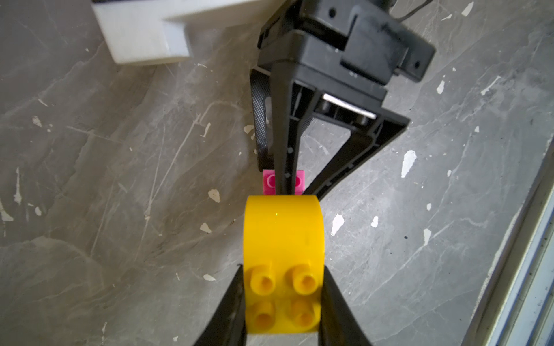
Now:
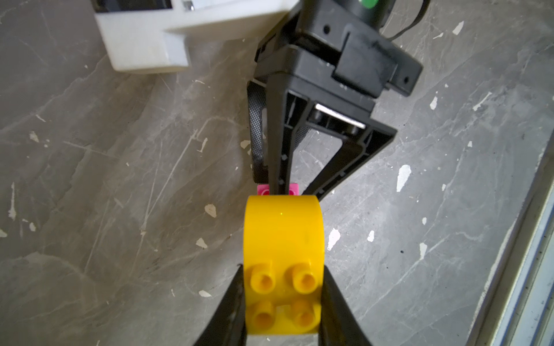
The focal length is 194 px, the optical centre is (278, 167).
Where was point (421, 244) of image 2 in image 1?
[426, 230]
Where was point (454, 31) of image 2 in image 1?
[463, 12]
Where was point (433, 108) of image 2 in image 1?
[439, 92]
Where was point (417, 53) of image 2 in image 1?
[424, 36]
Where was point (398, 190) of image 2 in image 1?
[403, 176]
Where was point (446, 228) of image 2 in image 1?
[451, 214]
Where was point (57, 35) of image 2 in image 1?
[57, 18]
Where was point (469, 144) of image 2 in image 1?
[476, 130]
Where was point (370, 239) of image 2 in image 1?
[374, 224]
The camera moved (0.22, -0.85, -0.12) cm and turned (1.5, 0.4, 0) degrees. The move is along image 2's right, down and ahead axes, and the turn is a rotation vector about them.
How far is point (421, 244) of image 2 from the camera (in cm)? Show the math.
Same point in image 1: (426, 230)
Lens distortion: small
With the camera's turn undone = (426, 230) rotated by (-1.5, -0.4, 0) degrees = (425, 235)
Shift in y = 235 - 244 = -9 px, too small to triangulate
Estimated depth ~ 19.3 cm
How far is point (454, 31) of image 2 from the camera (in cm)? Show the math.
Same point in image 1: (463, 12)
Lens distortion: small, but non-square pixels can throw off triangulation
Estimated depth ~ 20.0 cm
